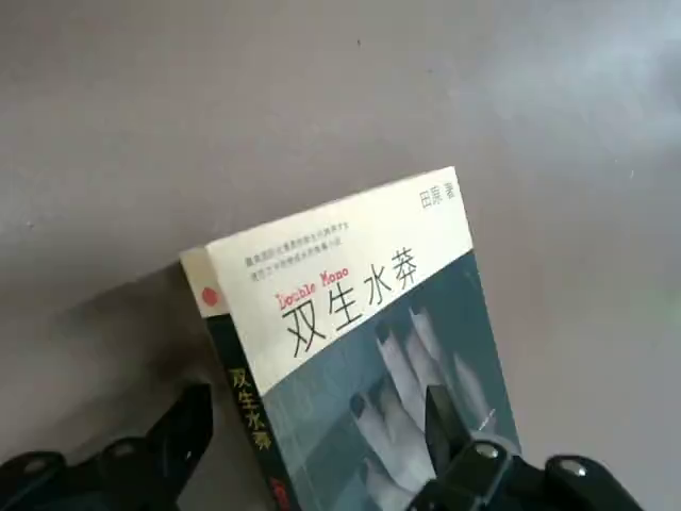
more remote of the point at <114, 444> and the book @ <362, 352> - the book @ <362, 352>
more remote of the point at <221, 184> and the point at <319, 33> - the point at <319, 33>
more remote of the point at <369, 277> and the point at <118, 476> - the point at <369, 277>
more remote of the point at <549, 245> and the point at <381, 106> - the point at <549, 245>
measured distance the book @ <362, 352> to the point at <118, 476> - 9.8 cm
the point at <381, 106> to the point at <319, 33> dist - 4.8 cm
